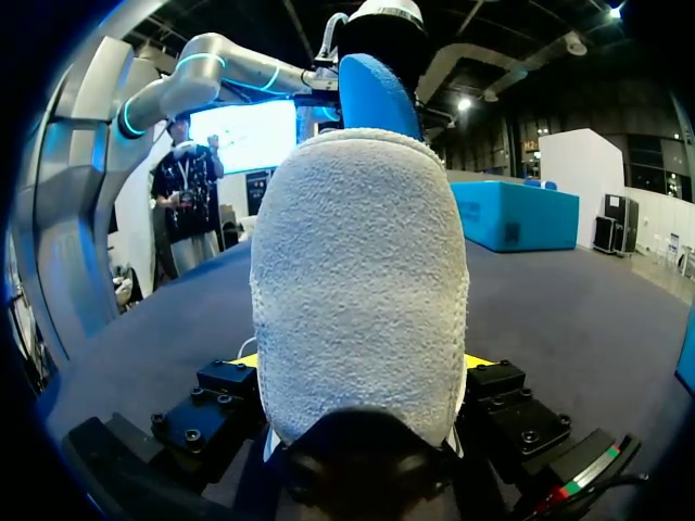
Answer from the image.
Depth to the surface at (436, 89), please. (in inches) 173.2
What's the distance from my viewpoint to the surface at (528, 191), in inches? 14.1
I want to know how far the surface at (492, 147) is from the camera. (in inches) 200.0
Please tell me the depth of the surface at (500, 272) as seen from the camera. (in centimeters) 29.9
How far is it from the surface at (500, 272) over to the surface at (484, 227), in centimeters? 17.5
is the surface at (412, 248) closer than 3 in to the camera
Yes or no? yes
